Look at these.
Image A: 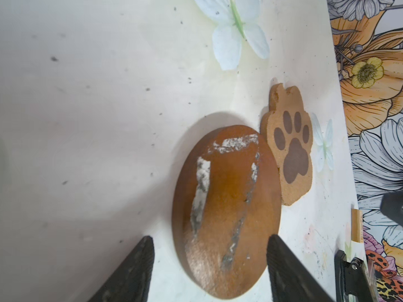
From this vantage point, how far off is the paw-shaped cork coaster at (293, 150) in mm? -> The camera is 203 mm from the paw-shaped cork coaster at (293, 150).
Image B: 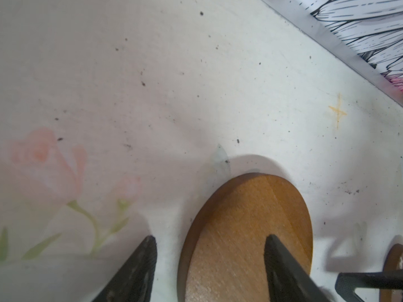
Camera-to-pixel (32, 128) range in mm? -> Its depth is about 80 mm.
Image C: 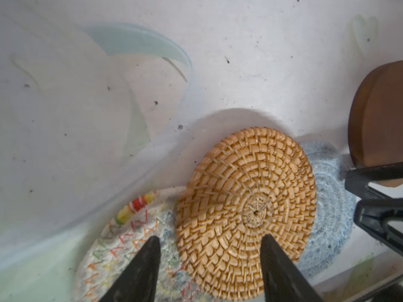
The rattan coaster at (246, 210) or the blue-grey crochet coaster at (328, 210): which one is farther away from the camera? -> the blue-grey crochet coaster
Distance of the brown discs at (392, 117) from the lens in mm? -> The brown discs at (392, 117) sits about 160 mm away.
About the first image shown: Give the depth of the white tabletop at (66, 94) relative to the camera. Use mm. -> 81 mm.
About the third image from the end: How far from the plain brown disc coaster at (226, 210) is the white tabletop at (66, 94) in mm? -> About 103 mm apart.
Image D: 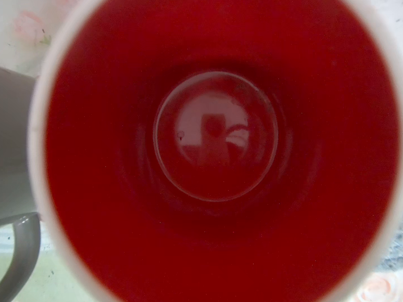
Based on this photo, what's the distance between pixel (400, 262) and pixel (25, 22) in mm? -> 324 mm or so.
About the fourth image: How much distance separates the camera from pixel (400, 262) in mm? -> Estimated at 128 mm.
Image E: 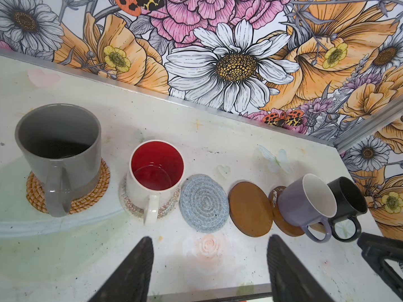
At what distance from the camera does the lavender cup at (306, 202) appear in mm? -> About 366 mm from the camera.
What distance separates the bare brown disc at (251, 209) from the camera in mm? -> About 408 mm from the camera.
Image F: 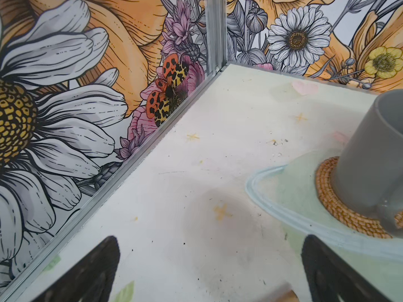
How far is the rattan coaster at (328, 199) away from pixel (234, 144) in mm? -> Roughly 149 mm.
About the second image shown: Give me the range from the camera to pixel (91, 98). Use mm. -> 88 mm or so.
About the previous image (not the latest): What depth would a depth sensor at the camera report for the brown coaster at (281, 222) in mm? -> 423 mm.
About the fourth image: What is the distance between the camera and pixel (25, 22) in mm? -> It's about 151 mm away.
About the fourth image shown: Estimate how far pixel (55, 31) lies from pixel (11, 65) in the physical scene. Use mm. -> ~44 mm
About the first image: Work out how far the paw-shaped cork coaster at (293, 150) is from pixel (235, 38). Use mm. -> Best guess: 124 mm.
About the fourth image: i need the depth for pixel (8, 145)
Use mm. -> About 78 mm from the camera.
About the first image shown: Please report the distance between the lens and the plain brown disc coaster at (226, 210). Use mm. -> Looks like 125 mm.
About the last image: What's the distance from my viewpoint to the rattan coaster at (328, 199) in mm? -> 235 mm from the camera.
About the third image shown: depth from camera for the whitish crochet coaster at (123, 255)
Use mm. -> Estimated at 114 mm.
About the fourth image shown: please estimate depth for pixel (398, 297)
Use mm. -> It's about 133 mm away.
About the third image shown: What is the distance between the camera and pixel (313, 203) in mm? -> Depth: 145 mm.
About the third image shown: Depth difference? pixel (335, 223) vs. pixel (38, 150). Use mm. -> The gap is 65 mm.
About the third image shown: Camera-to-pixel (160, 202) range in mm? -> 114 mm.
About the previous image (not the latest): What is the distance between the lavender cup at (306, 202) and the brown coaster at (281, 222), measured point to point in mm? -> Looks like 83 mm.
